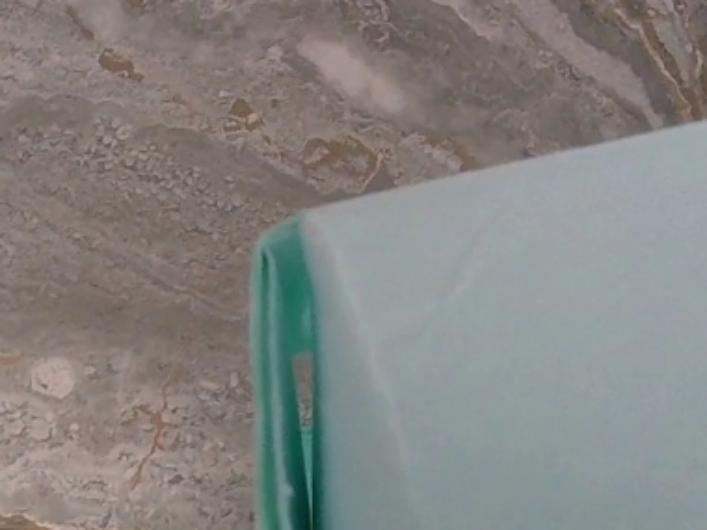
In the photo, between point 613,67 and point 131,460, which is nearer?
point 131,460

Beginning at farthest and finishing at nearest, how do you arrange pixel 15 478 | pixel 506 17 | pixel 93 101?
pixel 506 17 > pixel 93 101 > pixel 15 478

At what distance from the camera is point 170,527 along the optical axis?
0.177 m

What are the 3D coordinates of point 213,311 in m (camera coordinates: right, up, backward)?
(-0.037, -0.012, -0.189)

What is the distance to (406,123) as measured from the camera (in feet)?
0.696

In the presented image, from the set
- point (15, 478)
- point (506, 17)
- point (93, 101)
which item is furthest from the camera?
point (506, 17)

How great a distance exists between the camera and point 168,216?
19.0 centimetres

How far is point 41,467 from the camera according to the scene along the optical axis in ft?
0.561

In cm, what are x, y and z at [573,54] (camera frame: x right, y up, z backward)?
(6.6, 6.3, -23.1)

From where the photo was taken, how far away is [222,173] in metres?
0.195

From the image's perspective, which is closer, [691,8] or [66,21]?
[66,21]

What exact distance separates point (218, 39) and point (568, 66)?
105mm

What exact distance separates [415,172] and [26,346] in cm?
11.4

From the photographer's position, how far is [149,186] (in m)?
0.189

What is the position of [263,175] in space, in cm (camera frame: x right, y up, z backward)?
(-2.4, 2.4, -19.8)

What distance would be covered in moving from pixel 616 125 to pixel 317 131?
0.094 metres

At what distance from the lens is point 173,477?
0.179m

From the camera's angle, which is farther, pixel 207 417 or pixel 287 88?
pixel 287 88

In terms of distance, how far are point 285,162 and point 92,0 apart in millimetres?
65

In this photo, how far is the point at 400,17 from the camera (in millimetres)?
217

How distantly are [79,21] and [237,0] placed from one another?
42 mm

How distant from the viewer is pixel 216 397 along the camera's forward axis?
18.5cm

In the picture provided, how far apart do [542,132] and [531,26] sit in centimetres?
3.3
